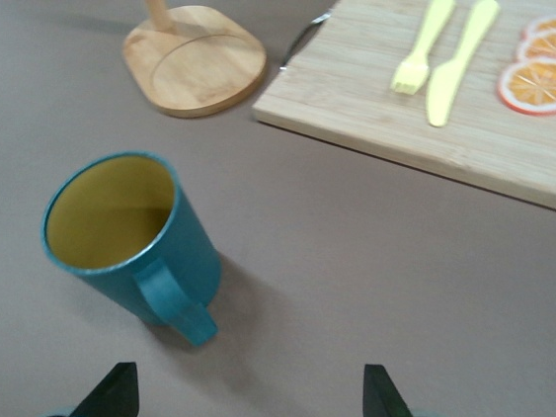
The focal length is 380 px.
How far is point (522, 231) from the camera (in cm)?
26.6
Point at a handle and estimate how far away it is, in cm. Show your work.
Position in the image: (174, 306)
Opposite edges: (160, 318), (186, 294)
Size in the image = √((186 − 160)² + (318 − 294)²) = 35 px
True size ≈ 1.8 cm
Depth = focal length × true size / size in the image = 380 × 1.8 / 35 = 19.5 cm
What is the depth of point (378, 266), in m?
0.272
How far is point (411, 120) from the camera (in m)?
0.317
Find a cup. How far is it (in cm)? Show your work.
Position in the image: (120, 226)
Opposite edges: (64, 183), (219, 281)
Size in the image = √((219 − 64)² + (281 − 183)²) = 183 px
True size ≈ 11.8 cm
Depth = focal length × true size / size in the image = 380 × 11.8 / 183 = 24.5 cm
